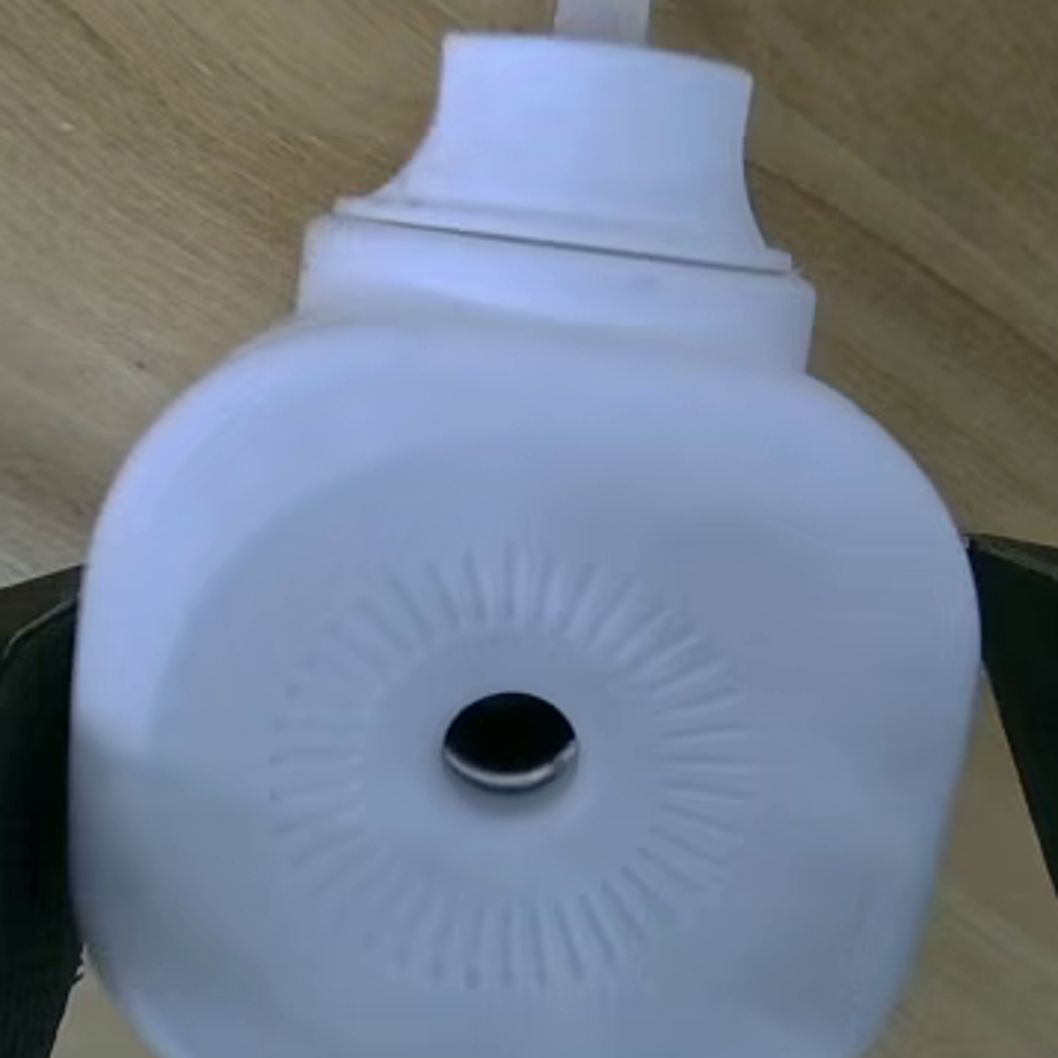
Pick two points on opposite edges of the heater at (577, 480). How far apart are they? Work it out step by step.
Physical span ~ 5.1 cm
Edges: (141, 446), (945, 510)
Span in pixels = sqrt((945 - 141)**2 + (510 - 446)**2) = 807 px
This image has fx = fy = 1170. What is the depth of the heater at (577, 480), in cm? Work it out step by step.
Distance from the camera = focal length * physical span / span in pixels = 1170 * 5.1 / 807 = 7.4 cm
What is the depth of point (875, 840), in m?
0.076
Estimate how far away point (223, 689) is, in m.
0.072
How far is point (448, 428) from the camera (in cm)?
7.0
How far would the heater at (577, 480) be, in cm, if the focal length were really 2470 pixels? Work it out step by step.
Distance from the camera = focal length * physical span / span in pixels = 2470 * 5.1 / 807 = 15.6 cm
